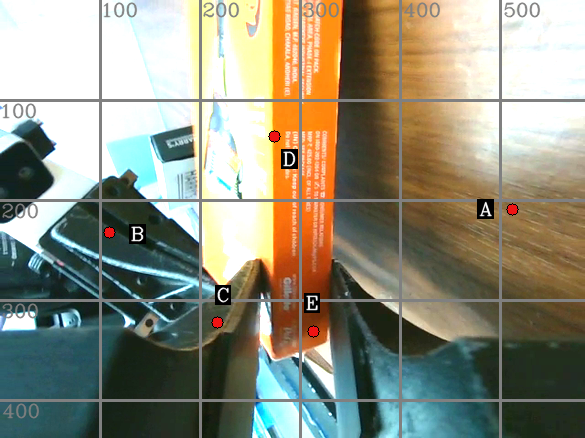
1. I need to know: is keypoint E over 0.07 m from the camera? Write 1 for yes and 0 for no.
1
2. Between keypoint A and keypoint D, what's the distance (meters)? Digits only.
0.072
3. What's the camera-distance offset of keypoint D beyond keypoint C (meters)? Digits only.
0.028
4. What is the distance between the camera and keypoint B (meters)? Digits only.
0.218
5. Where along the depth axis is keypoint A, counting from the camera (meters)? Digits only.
0.099
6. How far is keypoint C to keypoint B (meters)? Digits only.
0.167
